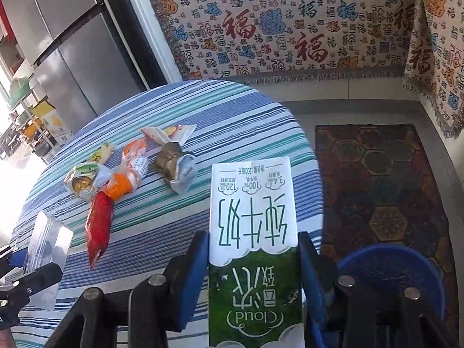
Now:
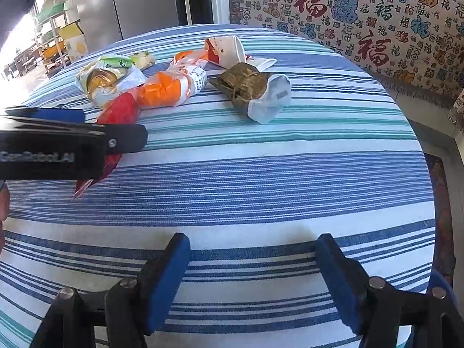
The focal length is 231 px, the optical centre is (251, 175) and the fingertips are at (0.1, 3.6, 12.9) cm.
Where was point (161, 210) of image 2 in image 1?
[137, 265]
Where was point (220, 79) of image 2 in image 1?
[155, 162]
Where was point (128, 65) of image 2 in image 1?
[95, 168]
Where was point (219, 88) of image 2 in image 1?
[156, 168]
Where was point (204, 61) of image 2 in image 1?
[144, 148]
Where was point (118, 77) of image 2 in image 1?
[92, 178]
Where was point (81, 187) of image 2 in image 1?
[93, 260]
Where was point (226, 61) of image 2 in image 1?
[159, 142]
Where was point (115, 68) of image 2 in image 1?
[87, 173]
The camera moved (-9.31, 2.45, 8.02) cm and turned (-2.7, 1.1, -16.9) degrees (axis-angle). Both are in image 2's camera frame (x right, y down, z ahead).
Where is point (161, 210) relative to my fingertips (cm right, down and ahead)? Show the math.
Match in image 1: (137, 265)
Lens distortion: too large to triangulate
Depth ~ 13.6 cm
Right of the camera ~ -5.6 cm
Down from the camera ~ 2.2 cm
Offset = (right, down, depth) - fingertips = (-5.6, 2.2, 13.6) - (0.1, 3.6, 12.9) = (-5.7, -1.4, 0.7) cm
Between the fingers? no
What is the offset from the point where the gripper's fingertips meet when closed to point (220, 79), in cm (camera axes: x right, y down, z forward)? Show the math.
Match in image 1: (155, 162)
Lens distortion: too large to triangulate
Depth ~ 21.4 cm
Right of the camera ~ -3.1 cm
Down from the camera ~ -9.5 cm
Offset = (right, down, depth) - fingertips = (-3.1, -9.5, 21.4) - (0.1, 3.6, 12.9) = (-3.2, -13.1, 8.5) cm
Between the fingers? no
